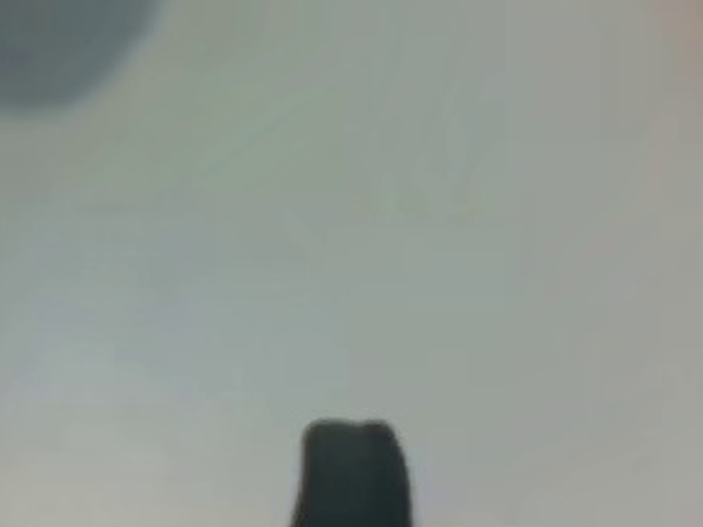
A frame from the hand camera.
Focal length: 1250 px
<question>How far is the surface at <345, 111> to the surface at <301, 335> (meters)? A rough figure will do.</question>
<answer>roughly 0.06 meters</answer>
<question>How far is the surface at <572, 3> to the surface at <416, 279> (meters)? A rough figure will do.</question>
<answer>roughly 0.08 meters</answer>
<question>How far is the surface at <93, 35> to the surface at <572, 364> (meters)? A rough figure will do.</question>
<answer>roughly 0.14 meters</answer>
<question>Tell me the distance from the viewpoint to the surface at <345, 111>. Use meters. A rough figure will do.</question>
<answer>About 0.30 meters.</answer>
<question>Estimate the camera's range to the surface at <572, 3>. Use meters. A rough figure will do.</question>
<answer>Looks like 0.30 meters.</answer>
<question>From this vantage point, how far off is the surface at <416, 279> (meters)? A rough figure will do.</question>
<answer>The depth is 0.31 meters.</answer>
